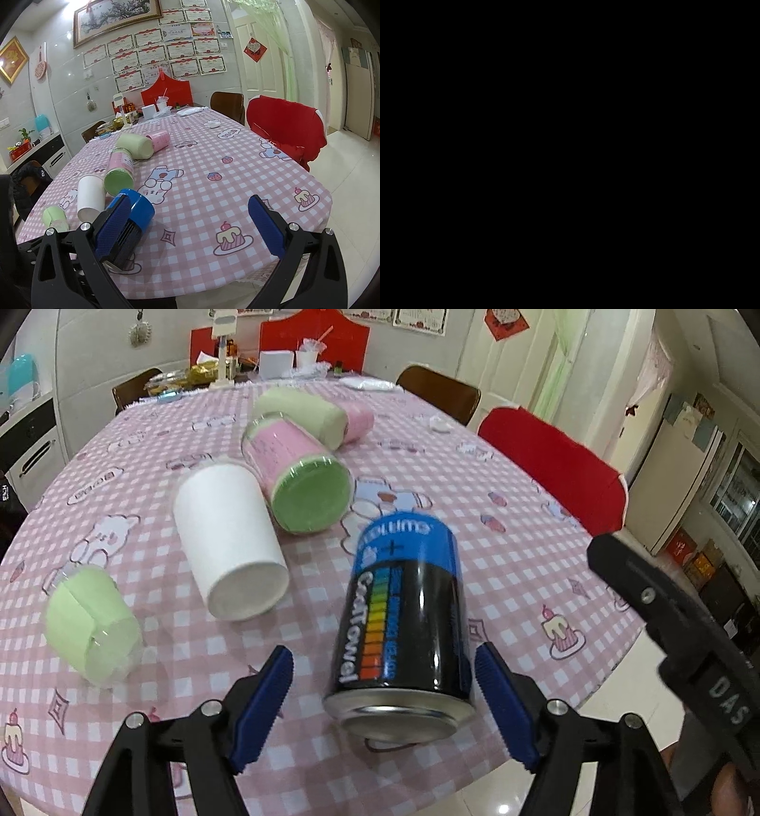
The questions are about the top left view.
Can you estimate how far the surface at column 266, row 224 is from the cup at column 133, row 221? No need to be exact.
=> The distance is about 154mm.
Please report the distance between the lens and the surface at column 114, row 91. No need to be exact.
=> I'd estimate 1185mm.
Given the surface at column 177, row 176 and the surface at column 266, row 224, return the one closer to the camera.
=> The surface at column 266, row 224.
